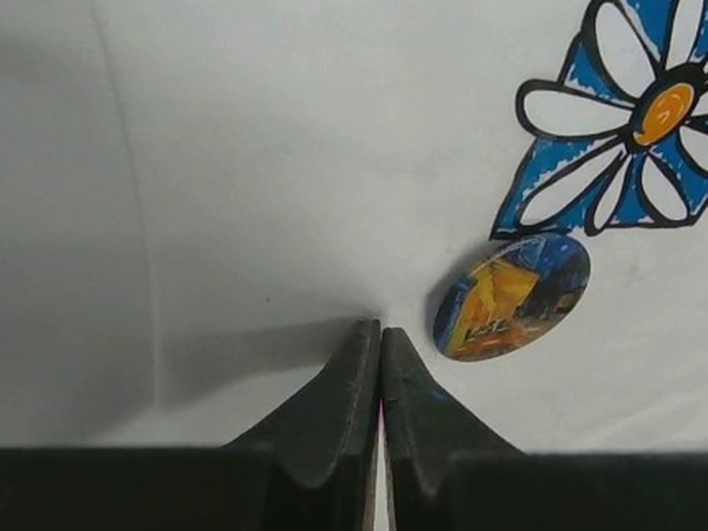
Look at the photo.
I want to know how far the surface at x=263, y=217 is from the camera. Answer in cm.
12.2 cm from the camera.
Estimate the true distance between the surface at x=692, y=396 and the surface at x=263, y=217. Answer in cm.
About 21.3 cm, straight-line.
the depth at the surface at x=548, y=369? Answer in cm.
19.6 cm or so.
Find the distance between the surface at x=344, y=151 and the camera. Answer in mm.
Maybe 120 mm.
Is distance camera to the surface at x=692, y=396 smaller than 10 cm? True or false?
False
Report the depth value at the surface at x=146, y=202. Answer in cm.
Depth: 11.1 cm.
